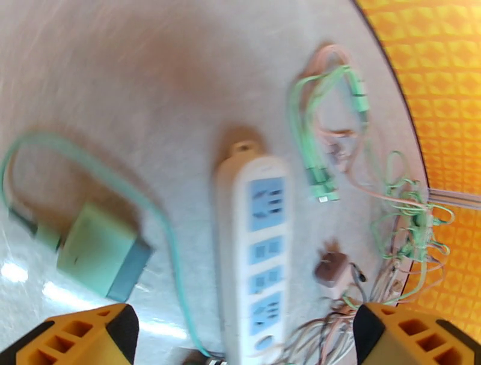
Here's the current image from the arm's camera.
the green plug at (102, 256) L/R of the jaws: left
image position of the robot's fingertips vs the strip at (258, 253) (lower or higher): lower
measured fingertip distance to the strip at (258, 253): 3.1 inches
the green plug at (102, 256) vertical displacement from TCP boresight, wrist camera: up by 0.1 inches
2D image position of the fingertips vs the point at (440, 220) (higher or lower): lower
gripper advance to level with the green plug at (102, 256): 1.1 inches
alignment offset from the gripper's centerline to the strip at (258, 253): right by 0.4 inches and down by 1.2 inches
